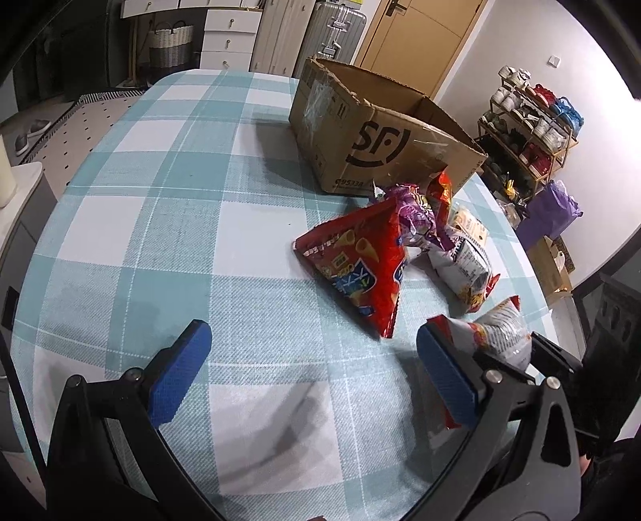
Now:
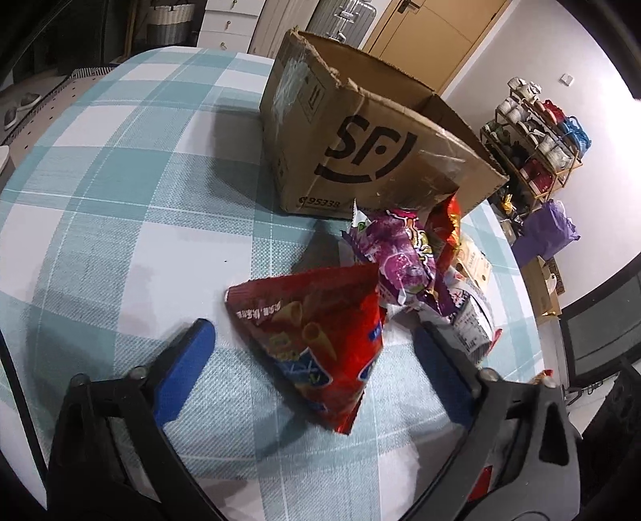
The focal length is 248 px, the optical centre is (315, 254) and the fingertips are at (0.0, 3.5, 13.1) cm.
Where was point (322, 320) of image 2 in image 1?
[368, 236]
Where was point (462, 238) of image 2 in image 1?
[458, 208]
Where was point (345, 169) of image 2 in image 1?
[365, 157]
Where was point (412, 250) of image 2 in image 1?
[416, 204]
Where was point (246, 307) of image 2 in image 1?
[312, 246]
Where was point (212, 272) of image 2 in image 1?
[280, 232]
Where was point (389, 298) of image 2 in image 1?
[405, 230]
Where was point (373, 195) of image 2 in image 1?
[386, 176]
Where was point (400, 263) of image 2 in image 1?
[408, 210]
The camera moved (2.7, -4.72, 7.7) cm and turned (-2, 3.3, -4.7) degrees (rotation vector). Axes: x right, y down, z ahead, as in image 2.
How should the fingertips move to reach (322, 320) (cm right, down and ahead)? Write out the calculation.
Match in image 1: (368, 236)
Lens distortion: small
Without the rotation = (368, 236) rotated by (2, -3.3, 4.7) degrees = (355, 231)
Parallax in y = 231 - 320 = -89 px
Pixels from centre = 231 - 254 = -23 px
Depth = (focal length * move down - pixels from centre * move ahead) / parallax = (248 * (-4.72) - (-23) * 7.7) / (-89) = (-1170.56 - (-177.1)) / (-89) = -993.46 / (-89) = 11.2 cm
Right of the camera = (x - centre x) * depth / focal length = (322 - 315) * 11.2 / 248 = 0.3 cm
Down from the camera = (y - centre y) * depth / focal length = (320 - 254) * 11.2 / 248 = 3.0 cm
Offset = (right, down, depth) - fingertips = (0.3, 3.0, 11.2) - (0.0, 3.5, 13.1) = (0.3, -0.5, -1.9) cm
Is that point where the fingertips would close? yes
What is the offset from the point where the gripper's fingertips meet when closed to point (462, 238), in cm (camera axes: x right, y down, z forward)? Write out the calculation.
Match in image 1: (458, 208)
Lens distortion: too large to triangulate
Depth ≈ 27.7 cm
Right of the camera ≈ 18.9 cm
Down from the camera ≈ -2.1 cm
Offset = (right, down, depth) - fingertips = (18.9, -2.1, 27.7) - (0.0, 3.5, 13.1) = (18.9, -5.6, 14.6) cm
Is that point where the fingertips would close? no
